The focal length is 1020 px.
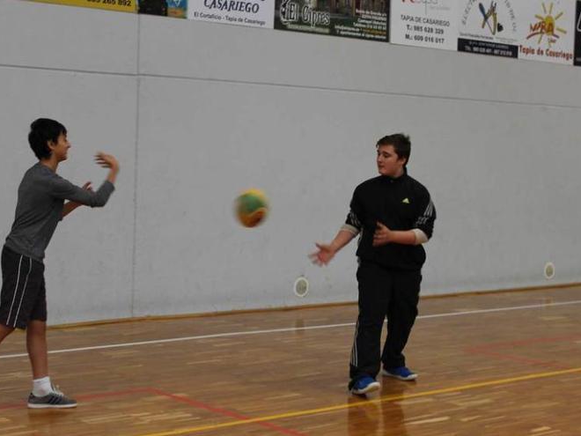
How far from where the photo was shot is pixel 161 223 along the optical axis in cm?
1021

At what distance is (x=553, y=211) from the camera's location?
13946 millimetres

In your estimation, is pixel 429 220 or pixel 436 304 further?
pixel 436 304

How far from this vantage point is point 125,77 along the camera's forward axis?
985 centimetres

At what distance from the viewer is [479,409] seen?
6.62 meters

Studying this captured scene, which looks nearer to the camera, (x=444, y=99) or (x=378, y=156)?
(x=378, y=156)

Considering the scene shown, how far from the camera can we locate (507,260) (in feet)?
43.9

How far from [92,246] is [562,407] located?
4.86m

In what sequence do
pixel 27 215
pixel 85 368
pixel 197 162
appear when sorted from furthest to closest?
pixel 197 162
pixel 85 368
pixel 27 215

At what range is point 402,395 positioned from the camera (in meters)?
6.98

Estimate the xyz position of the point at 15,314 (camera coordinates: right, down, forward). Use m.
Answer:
(-1.64, 0.58, 6.05)

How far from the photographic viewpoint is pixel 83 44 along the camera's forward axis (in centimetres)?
957

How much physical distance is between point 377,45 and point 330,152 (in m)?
1.40

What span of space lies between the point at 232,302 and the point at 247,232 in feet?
2.48

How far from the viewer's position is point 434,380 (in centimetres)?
750

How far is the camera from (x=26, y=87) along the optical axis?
363 inches

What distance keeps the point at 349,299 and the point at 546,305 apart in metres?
2.30

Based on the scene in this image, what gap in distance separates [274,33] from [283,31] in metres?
0.14

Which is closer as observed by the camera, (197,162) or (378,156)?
(378,156)

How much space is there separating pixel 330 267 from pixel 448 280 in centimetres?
184

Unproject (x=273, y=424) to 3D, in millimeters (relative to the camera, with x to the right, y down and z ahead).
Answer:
(-102, 1228, 6089)

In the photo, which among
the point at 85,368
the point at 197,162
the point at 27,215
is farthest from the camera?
the point at 197,162

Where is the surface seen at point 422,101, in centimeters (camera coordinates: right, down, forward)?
(159, -140, 1231)
